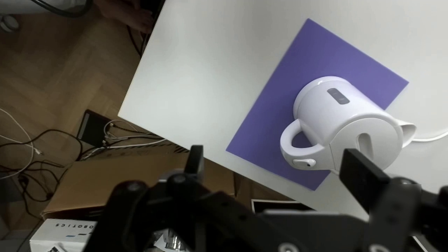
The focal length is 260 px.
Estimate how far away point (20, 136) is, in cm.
140.6
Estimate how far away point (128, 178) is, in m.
1.086
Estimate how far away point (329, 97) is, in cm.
44.8
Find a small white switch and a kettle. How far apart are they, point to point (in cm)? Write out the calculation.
Small white switch: pixel (304, 163), depth ≈ 41.6 cm
Kettle: pixel (323, 112), depth ≈ 43.4 cm
Gap across the image ≈ 9.2 cm
Depth gap = 43.4 - 41.6 = 1.8 cm
Distance = √(gap across the image² + depth gap²) = √(9.2² + 1.8²) = 9.4 cm
